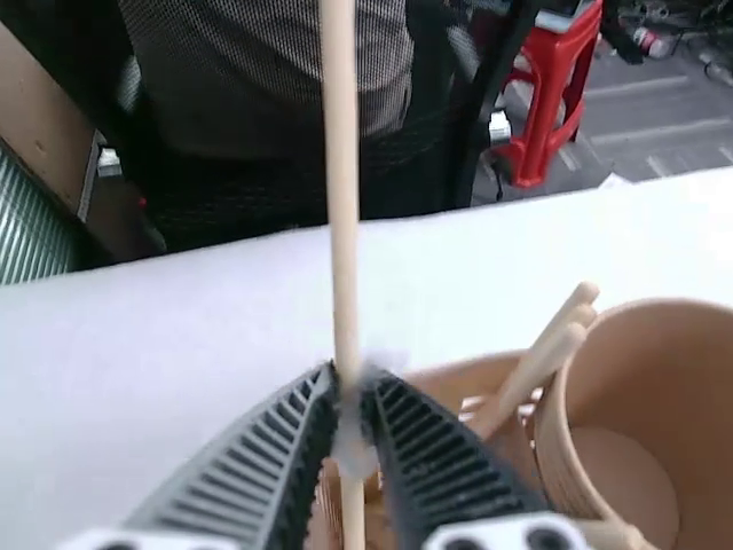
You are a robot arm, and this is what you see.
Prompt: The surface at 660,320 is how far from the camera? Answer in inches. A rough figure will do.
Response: 6 inches

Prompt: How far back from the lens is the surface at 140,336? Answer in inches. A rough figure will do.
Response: 14 inches

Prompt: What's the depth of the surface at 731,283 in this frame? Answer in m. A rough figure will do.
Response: 0.37 meters

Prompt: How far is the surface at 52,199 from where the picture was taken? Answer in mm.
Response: 1016 millimeters

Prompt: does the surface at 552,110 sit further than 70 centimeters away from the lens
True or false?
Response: true

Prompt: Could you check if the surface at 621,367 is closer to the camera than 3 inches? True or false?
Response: false

